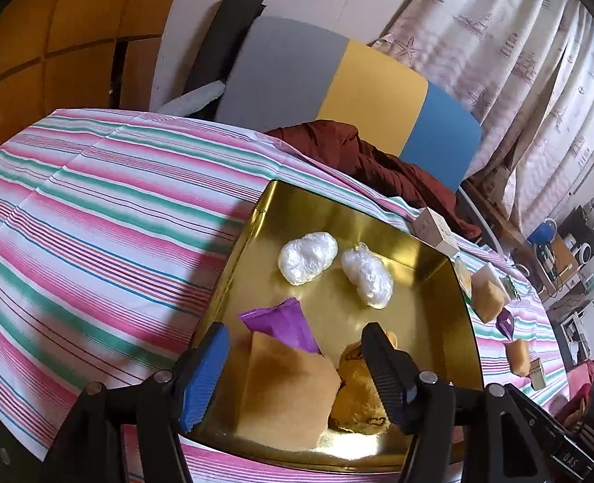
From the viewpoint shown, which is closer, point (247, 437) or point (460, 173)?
point (247, 437)

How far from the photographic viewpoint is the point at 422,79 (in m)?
0.81

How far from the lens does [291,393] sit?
13.5cm

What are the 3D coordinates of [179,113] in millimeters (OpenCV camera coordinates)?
(-297, -331, 542)

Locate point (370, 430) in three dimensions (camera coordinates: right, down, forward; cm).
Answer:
(5.1, 12.8, 13.3)

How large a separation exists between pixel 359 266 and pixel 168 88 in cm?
138.7

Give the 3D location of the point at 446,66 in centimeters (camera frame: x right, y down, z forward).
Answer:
(71.5, -85.8, 84.6)

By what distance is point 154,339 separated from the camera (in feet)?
0.56

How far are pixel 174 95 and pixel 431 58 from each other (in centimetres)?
130.7

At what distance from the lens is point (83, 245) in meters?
0.20

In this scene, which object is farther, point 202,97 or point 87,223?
point 202,97

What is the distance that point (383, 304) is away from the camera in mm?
257

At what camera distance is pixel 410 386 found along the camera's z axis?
2.63 inches

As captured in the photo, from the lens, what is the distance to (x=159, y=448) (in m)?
0.04

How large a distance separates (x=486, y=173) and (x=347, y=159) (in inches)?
45.66

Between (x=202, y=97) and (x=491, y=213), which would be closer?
(x=202, y=97)

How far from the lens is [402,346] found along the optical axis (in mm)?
251

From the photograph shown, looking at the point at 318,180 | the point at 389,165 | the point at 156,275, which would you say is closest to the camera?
the point at 156,275

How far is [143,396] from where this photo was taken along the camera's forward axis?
58 mm

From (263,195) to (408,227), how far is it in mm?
311

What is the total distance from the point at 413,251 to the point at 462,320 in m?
0.12

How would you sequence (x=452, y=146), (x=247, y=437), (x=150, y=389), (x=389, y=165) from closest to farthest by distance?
(x=150, y=389) → (x=247, y=437) → (x=389, y=165) → (x=452, y=146)

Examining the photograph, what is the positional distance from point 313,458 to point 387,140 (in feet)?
3.40
